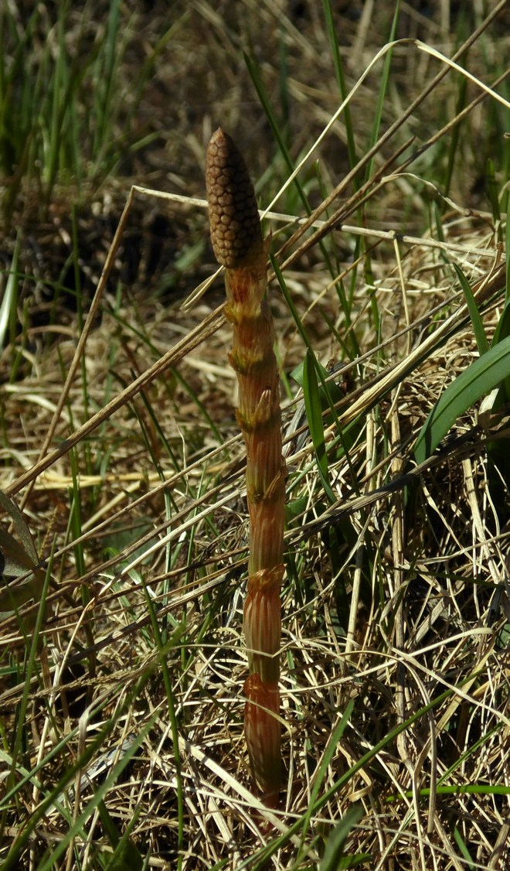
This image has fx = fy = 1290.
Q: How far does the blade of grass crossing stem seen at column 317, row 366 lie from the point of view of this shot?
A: 31.0 centimeters
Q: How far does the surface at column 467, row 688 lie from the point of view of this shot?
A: 29.7 centimeters
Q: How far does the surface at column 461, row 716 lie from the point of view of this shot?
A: 29.7 centimeters
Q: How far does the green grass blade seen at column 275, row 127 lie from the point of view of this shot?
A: 34.2 centimeters
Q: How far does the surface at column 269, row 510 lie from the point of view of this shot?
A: 26.7 centimeters
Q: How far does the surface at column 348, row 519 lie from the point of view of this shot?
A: 31.3 centimeters
